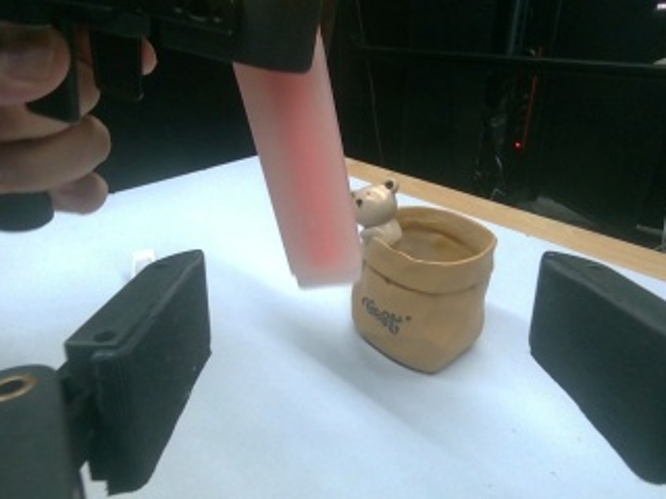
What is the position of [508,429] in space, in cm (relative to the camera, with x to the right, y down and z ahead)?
(9.1, 9.4, 23.7)

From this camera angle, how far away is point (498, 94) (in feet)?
6.29

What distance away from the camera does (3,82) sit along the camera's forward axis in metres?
0.11

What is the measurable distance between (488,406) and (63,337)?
273 mm

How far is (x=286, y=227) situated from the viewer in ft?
0.50

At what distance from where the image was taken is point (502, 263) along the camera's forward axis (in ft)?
1.29

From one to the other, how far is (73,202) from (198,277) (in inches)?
4.85

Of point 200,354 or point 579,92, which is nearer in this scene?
point 200,354

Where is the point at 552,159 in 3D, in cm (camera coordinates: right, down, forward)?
(92.3, -38.1, 192.2)

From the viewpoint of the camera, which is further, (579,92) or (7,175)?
(579,92)

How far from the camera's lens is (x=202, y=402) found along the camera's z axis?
25.1 centimetres

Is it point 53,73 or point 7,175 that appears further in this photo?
point 7,175

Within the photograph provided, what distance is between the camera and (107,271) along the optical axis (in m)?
0.38

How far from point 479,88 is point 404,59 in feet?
1.14

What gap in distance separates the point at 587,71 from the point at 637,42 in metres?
0.79

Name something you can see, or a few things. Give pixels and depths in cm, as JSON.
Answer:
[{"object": "tan sack-shaped pot", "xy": [421, 298], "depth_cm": 24.7}]

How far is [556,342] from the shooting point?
0.305 feet

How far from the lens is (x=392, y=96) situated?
1.47m
